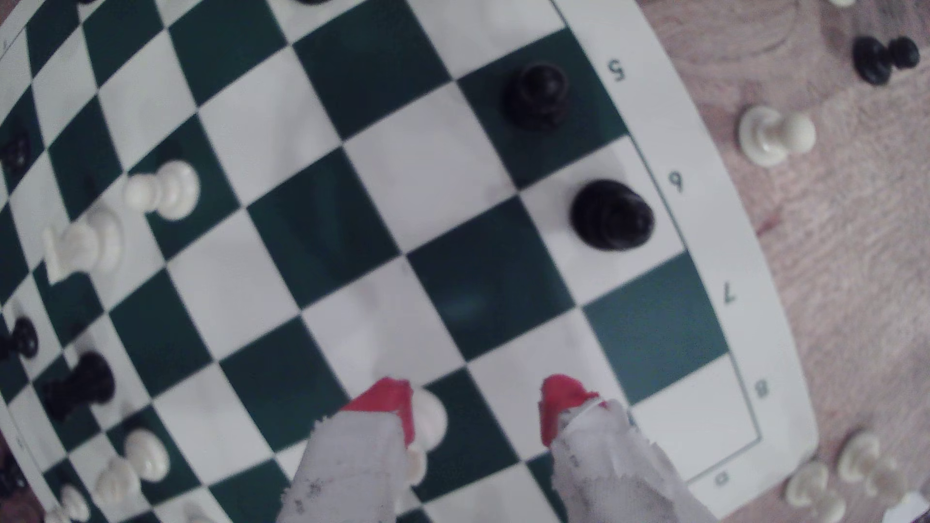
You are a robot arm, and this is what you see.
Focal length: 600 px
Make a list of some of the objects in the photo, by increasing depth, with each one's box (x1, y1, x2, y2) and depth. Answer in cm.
- black chess piece: [570, 180, 654, 251], 13.3 cm
- black chess piece: [503, 62, 570, 131], 13.4 cm
- black chess piece: [853, 36, 919, 86], 14.4 cm
- white chess piece: [738, 106, 816, 167], 14.9 cm
- white chess piece: [43, 208, 124, 284], 15.2 cm
- white chess piece: [124, 160, 201, 220], 15.4 cm
- white chess piece: [412, 388, 448, 452], 16.0 cm
- black chess piece: [43, 352, 115, 422], 16.2 cm
- green and white chessboard: [0, 0, 817, 523], 16.4 cm
- black chess piece: [0, 317, 38, 361], 16.5 cm
- white chess piece: [837, 431, 907, 506], 16.6 cm
- white chess piece: [92, 429, 170, 506], 16.9 cm

